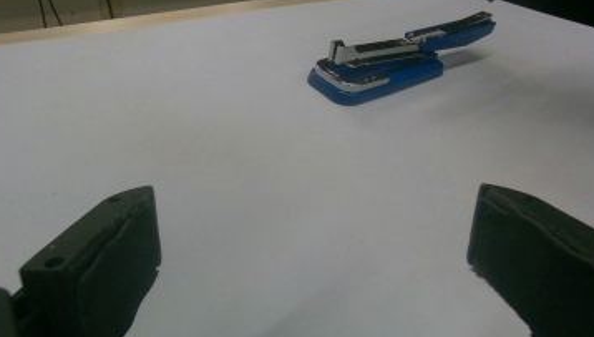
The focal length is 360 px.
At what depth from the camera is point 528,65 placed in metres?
0.400

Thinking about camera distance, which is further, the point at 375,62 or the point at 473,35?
the point at 473,35

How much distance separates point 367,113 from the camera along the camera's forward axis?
29.2 cm

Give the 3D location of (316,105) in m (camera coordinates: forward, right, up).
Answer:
(0.293, 0.015, 0.051)

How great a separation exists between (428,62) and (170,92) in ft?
0.783

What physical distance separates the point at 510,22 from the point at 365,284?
48.8 cm

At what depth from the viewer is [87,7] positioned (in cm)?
125.8

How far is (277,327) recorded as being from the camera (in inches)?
5.95

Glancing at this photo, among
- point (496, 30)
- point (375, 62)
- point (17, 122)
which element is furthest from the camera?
point (496, 30)

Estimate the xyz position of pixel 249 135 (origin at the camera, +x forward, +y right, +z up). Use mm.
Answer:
(253, -34, 23)

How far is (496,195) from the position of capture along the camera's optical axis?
0.087 metres

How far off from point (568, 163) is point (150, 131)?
0.973 ft

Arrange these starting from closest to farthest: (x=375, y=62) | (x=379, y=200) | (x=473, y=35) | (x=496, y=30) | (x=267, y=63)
(x=379, y=200) → (x=375, y=62) → (x=267, y=63) → (x=473, y=35) → (x=496, y=30)

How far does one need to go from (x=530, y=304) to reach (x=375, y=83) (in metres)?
0.249

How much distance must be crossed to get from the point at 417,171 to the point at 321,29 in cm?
24.9

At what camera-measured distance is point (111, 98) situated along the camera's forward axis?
27.1 centimetres

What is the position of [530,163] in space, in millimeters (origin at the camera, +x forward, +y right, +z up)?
(261, 164, 3)

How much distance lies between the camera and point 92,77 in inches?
11.51

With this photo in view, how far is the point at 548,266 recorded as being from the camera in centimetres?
7.2

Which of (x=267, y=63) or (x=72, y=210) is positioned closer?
(x=72, y=210)

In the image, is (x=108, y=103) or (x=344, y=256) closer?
(x=344, y=256)

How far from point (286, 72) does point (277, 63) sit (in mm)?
17

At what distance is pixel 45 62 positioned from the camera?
0.994 feet
